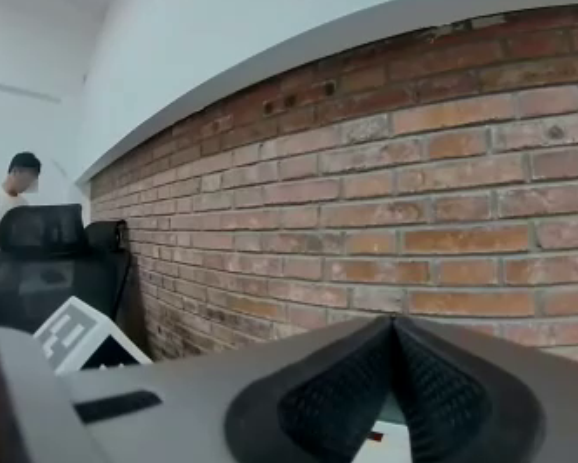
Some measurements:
| true distance the surface at x=260, y=114 to the surface at x=516, y=131 (centimeters) | 63.1 |
| true distance the surface at x=547, y=173 to the surface at x=213, y=129 (centimeters) | 91.7 |
| true distance the surface at x=343, y=87 to the surface at x=521, y=178 (centimeters) | 41.8 |
| more distant: the surface at x=260, y=114 or the surface at x=521, y=178 | surface at x=260, y=114 |
| how much farther the surface at x=343, y=87 is than the surface at x=547, y=173 (centimeters) | 25.0 |
